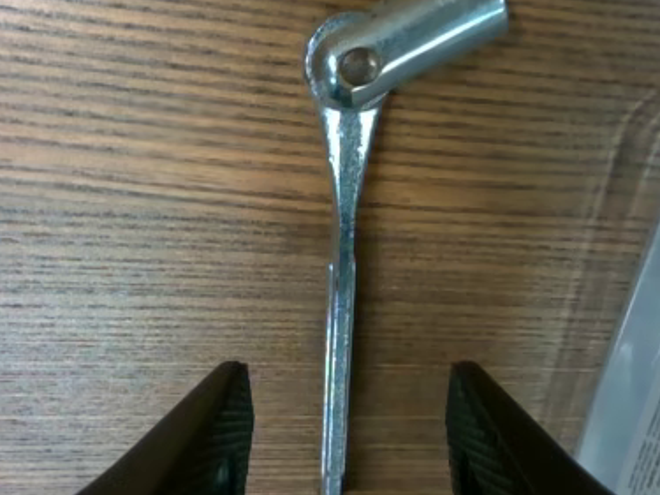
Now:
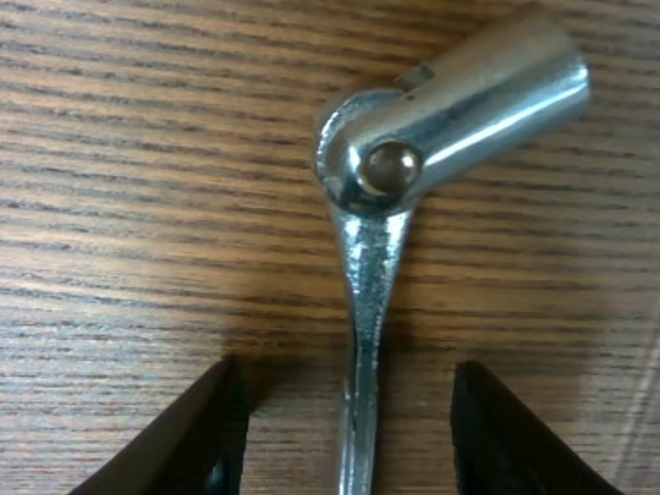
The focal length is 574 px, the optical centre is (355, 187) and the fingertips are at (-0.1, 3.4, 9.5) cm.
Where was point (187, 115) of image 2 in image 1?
[205, 41]
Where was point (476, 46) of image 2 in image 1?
out of view
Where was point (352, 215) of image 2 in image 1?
[333, 110]
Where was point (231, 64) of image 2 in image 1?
[239, 0]
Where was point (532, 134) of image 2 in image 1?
[468, 46]
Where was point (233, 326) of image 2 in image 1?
[239, 217]
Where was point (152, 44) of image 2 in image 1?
out of view
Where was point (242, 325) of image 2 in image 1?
[247, 216]
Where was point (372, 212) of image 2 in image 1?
[347, 107]
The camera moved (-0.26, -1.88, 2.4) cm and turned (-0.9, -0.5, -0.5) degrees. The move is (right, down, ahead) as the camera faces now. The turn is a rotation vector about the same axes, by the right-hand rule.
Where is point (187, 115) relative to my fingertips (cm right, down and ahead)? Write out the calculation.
Same point in image 1: (205, 41)
Lens distortion: small
With the camera's turn undone = (205, 41) rotated by (0.9, 0.5, 0.5) degrees = (211, 30)
Parallax in y = 30 - 115 = -85 px
Pixels from centre = 30 - 187 = -157 px
Depth = (focal length * move down - pixels from centre * move ahead) / parallax = (574 * (-1.88) - (-157) * 2.4) / (-85) = (-1079.12 - (-376.8)) / (-85) = -702.32 / (-85) = 8.3 cm
Right of the camera = (x - centre x) * depth / focal length = (187 - 355) * 8.3 / 574 = -2.4 cm
Down from the camera = (y - centre y) * depth / focal length = (115 - 187) * 8.3 / 574 = -1.0 cm
From the fingertips = (right, down, depth) - fingertips = (-2.4, -1.0, 8.3) - (-0.1, 3.4, 9.5) = (-2.3, -4.4, -1.2) cm
Between the fingers? no
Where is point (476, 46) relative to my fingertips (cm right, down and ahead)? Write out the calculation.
Same point in image 1: out of view, so can't triangulate
Estimated depth ≈ 7.6 cm
Right of the camera = (x - centre x) * depth / focal length = (476 - 355) * 7.6 / 574 = 1.6 cm
Down from the camera = (y - centre y) * depth / focal length = (46 - 187) * 7.6 / 574 = -1.9 cm
From the fingertips = (right, down, depth) - fingertips = (1.6, -1.9, 7.6) - (-0.1, 3.4, 9.5) = (1.7, -5.3, -1.9) cm
Between the fingers? no
